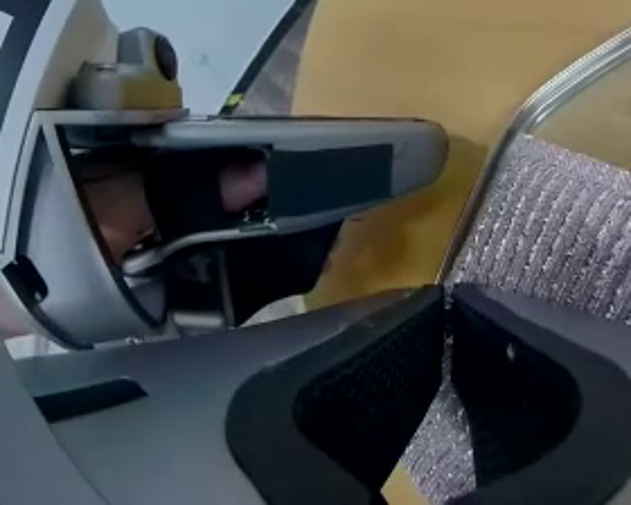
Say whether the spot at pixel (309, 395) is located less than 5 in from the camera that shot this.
Yes
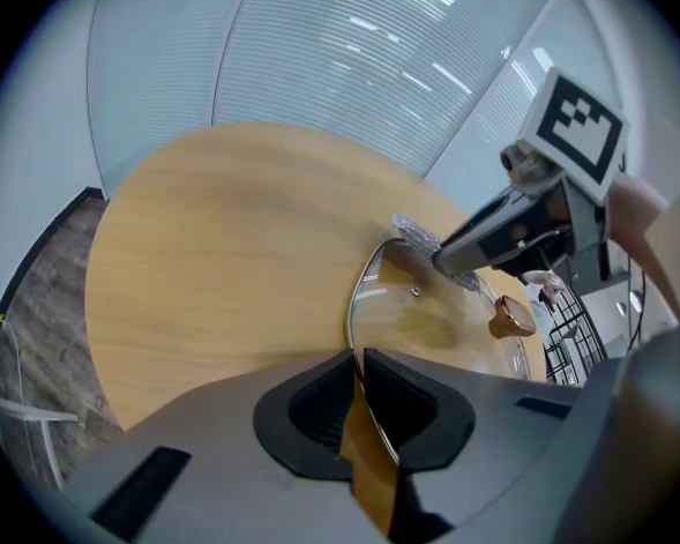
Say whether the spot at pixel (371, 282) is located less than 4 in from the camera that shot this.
No
